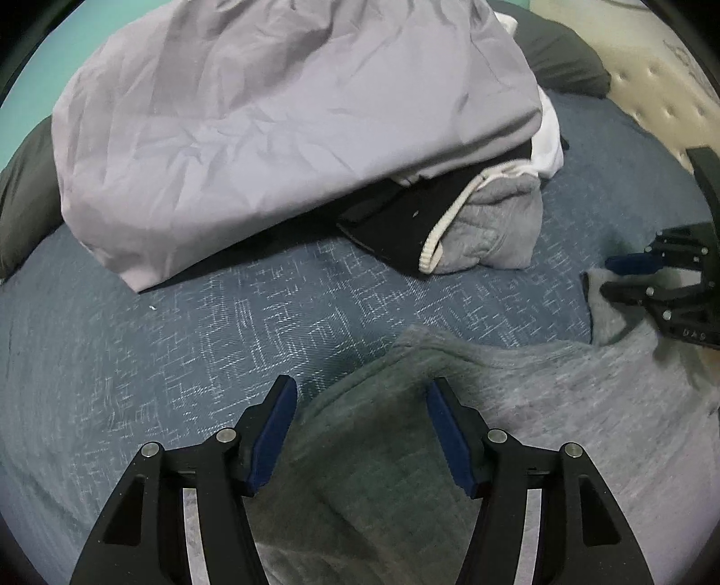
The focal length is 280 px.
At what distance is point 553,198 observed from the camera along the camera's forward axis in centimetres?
22.6

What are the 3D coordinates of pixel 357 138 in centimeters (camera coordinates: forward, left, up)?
(15.8, 0.3, 11.0)

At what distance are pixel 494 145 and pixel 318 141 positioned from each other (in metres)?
0.13

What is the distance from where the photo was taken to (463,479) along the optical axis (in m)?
0.07

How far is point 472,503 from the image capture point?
0.10m

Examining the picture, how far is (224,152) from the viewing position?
6.12 inches

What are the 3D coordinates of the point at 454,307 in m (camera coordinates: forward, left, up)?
(0.169, -0.059, -0.001)

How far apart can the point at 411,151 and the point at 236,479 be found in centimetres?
18.5

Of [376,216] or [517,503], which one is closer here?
[517,503]

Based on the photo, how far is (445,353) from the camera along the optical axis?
0.442ft

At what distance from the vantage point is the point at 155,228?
0.439ft

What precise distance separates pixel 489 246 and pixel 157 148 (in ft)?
0.83

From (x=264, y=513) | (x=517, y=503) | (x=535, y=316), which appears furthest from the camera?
(x=535, y=316)

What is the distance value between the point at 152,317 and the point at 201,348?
6.3cm

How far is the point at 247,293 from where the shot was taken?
0.18 metres

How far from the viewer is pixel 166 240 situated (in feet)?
0.46

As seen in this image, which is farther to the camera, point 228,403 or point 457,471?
point 228,403

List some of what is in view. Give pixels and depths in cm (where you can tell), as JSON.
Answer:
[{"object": "dark grey pillow", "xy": [23, 203]}, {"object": "crumpled pale lilac sheet-like cloth", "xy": [279, 126], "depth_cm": 16.7}]
